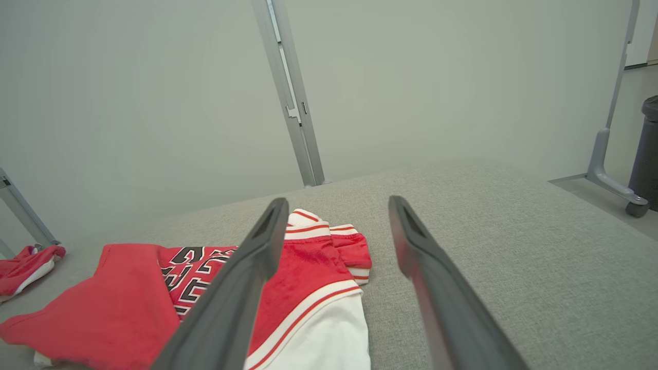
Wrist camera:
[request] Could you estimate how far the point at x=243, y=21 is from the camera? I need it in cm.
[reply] Somewhere near 66.3 centimetres.
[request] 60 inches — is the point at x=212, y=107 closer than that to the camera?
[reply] yes
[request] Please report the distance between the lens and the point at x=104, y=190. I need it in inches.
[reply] It's 33.1 inches away.
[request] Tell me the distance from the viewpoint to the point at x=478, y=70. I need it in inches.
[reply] 29.1 inches or so.
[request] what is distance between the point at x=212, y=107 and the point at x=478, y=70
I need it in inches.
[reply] 31.4 inches
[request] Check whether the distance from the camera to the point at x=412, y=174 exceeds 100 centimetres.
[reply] no
